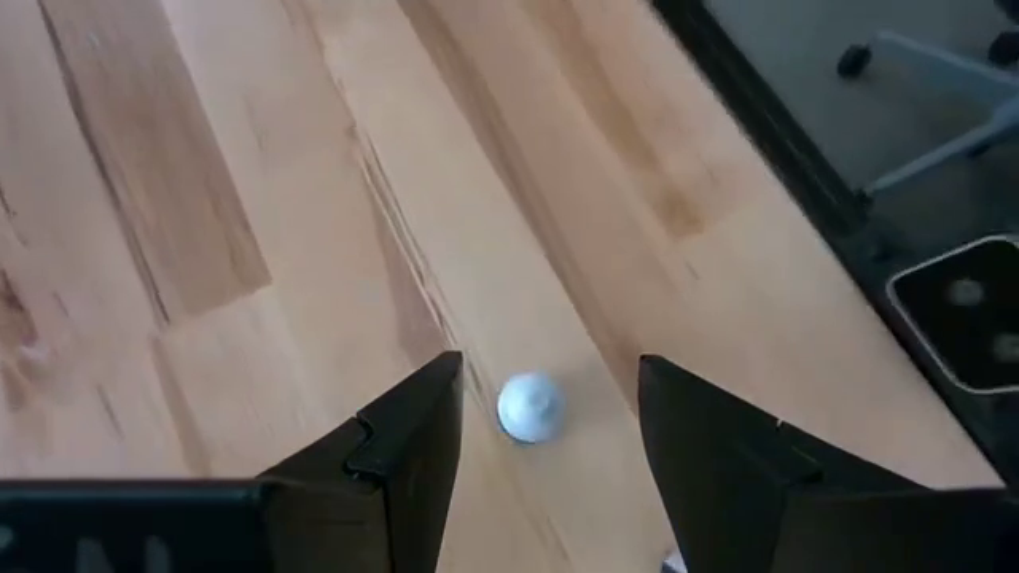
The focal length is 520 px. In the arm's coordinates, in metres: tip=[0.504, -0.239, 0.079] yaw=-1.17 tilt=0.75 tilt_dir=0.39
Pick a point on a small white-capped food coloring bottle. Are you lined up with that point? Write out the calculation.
Small white-capped food coloring bottle: at (529, 405)
Spot straight below the gripper: (555, 395)
Offset right in the image ≈ -0.006 m
Offset up in the image ≈ -0.002 m
Image right, in the arm's axes = (cos(yaw), sin(yaw)) = (cos(-1.17), sin(-1.17)) = (0.390, -0.921)
Image up, in the arm's axes = (-sin(yaw), cos(yaw)) = (0.921, 0.390)
Move = offset right × image right + offset up × image up = -0.006 × (0.390, -0.921) + (-0.002) × (0.921, 0.390) = (-0.004, 0.005) m
Goal = tip + move = (0.504, -0.239) + (-0.004, 0.005) = (0.500, -0.234) m
Distance to move = √((-0.004)² + 0.005²) = 0.006 m
Lined up (within 0.02 m)? 0.006 < 0.02, so yes
